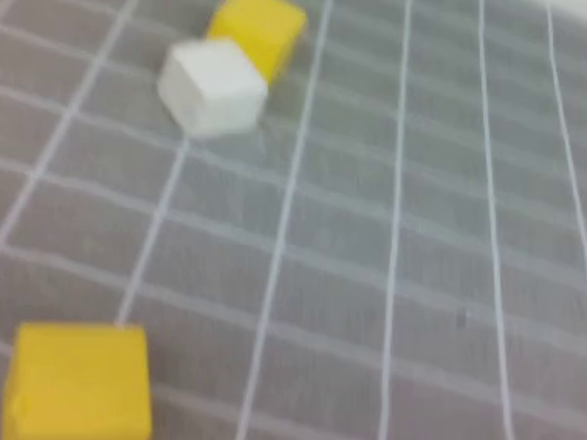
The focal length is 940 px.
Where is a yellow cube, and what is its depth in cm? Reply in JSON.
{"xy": [264, 22], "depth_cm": 43.8}
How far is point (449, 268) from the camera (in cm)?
41.0
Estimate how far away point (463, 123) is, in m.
0.502
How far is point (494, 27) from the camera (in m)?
0.598
